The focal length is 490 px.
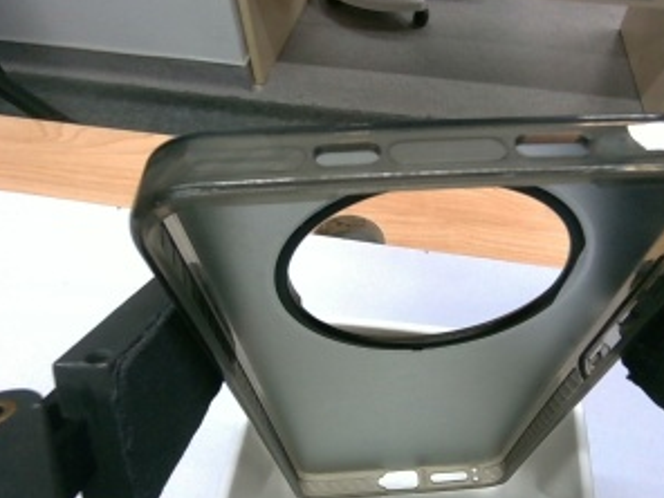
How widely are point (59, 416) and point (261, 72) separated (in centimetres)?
154.3

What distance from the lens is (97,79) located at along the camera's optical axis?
1.572 meters

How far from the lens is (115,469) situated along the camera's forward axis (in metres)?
0.069

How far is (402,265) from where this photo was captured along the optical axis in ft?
0.951

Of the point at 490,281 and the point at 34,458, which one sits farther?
the point at 490,281

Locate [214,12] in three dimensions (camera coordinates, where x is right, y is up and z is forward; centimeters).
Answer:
(-31.3, 63.9, 135.1)

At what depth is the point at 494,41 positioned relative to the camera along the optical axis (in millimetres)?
1606

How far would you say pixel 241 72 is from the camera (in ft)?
4.905

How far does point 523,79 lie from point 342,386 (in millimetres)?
1584

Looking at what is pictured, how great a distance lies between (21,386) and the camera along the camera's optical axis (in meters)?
0.256

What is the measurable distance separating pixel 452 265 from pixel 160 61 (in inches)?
58.18

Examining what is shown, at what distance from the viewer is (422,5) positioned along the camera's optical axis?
5.231ft

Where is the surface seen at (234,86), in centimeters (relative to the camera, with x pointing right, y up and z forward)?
(-29.1, 49.5, 151.9)

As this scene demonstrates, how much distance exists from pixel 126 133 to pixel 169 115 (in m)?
1.119

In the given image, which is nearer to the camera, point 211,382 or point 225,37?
point 211,382

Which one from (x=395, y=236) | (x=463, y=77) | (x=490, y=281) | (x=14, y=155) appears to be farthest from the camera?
(x=463, y=77)

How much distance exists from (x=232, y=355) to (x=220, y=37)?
1490mm

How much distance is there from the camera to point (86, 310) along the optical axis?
28.3 centimetres

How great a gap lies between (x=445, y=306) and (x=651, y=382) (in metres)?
0.189

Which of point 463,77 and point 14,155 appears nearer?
point 14,155

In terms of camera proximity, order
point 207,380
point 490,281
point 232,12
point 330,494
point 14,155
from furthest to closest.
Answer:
point 232,12 > point 14,155 > point 490,281 > point 330,494 > point 207,380

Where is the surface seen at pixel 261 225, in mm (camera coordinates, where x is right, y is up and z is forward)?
(-8, 3, 60)

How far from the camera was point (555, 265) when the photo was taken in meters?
0.287
